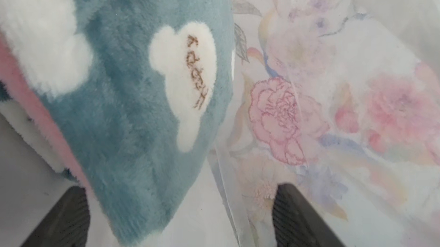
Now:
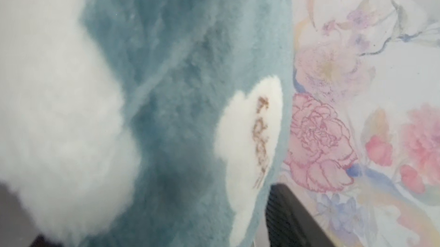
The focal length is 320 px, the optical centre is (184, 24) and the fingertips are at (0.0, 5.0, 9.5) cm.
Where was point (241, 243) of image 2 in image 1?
[191, 152]
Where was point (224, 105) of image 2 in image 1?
[154, 31]
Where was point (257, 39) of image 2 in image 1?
out of view
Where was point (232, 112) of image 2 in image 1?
[163, 39]
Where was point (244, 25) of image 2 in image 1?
out of view
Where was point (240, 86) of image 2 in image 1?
[168, 22]
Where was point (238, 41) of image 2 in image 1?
out of view
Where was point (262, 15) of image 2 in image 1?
out of view
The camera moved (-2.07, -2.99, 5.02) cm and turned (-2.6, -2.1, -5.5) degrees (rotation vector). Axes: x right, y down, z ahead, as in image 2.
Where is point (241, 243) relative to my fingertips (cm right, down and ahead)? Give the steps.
In image 1: (191, 152)
Lens distortion: small
Without the rotation = (191, 152) rotated by (2.6, 2.1, 5.5) degrees = (191, 136)
Shift in y = 136 - 243 = -107 px
Pixels from centre = 136 - 24 = 112 px
Depth = (focal length * move down - pixels from centre * move ahead) / shift = (320 * (-2.99) - 112 * 5.02) / (-107) = (-956.8 - 562.24) / (-107) = -1519.04 / (-107) = 14.2 cm
Right of the camera ≈ 2.6 cm
Down from the camera ≈ 9.1 cm
Offset = (right, down, depth) - fingertips = (2.6, 9.1, 14.2) - (0.0, 5.0, 9.5) = (2.6, 4.1, 4.7) cm
If I closed now, would that point be between the fingertips? no
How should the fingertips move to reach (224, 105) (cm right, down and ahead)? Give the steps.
In image 1: (154, 31)
Lens distortion: small
Without the rotation = (154, 31) rotated by (2.6, 2.1, 5.5) degrees = (166, 14)
Shift in y = 14 - 105 = -91 px
Pixels from centre = 14 - 24 = -10 px
Depth = (focal length * move down - pixels from centre * move ahead) / shift = (320 * (-2.99) - (-10) * 5.02) / (-91) = (-956.8 - (-50.2)) / (-91) = -906.6 / (-91) = 10.0 cm
Right of the camera = (x - centre x) * depth / focal length = (224 - 184) * 10.0 / 320 = 1.2 cm
Down from the camera = (y - centre y) * depth / focal length = (105 - 24) * 10.0 / 320 = 2.5 cm
Offset = (right, down, depth) - fingertips = (1.2, 2.5, 10.0) - (0.0, 5.0, 9.5) = (1.2, -2.5, 0.5) cm
If I closed now, would that point be between the fingertips? no
